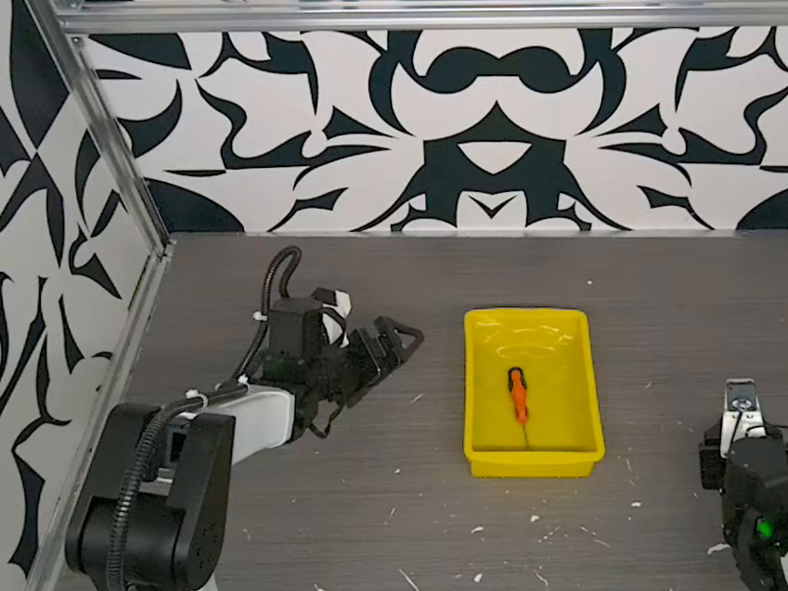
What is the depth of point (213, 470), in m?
0.507
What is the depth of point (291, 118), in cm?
110.1
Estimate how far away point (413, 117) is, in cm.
110.6
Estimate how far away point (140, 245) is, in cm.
125.7
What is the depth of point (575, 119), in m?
1.111
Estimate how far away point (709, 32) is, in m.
0.999
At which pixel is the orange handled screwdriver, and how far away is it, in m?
(516, 376), 1.024 m
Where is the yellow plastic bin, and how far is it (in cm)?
(553, 348), 108.1 cm
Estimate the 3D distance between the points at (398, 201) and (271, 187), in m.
0.218
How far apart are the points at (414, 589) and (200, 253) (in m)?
0.708
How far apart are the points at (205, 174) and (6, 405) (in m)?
0.482
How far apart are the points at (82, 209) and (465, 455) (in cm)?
68.6
